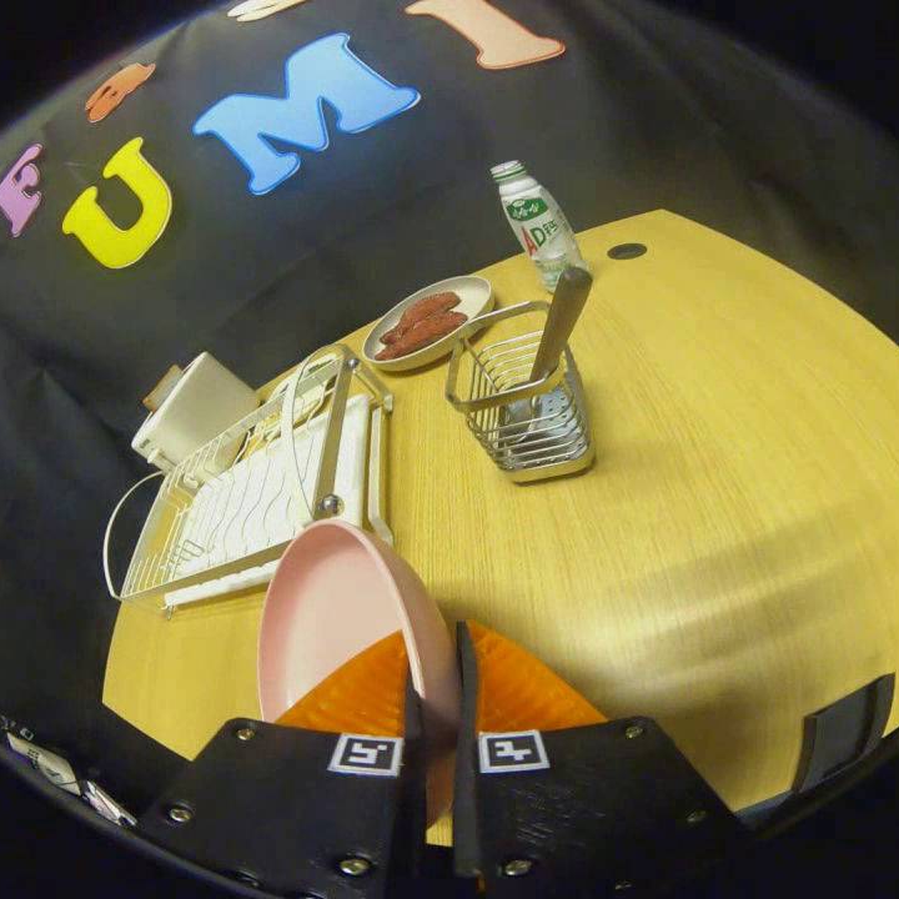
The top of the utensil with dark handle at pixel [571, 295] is 15.1 cm above the table.
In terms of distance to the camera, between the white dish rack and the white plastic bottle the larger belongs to the white dish rack.
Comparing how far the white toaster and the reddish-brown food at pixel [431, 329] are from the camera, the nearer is the reddish-brown food.
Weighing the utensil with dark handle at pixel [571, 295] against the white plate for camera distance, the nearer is the utensil with dark handle.
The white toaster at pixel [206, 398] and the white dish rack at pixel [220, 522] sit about 25.2 cm from each other.
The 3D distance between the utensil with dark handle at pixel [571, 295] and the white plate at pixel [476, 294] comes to 41.9 cm.
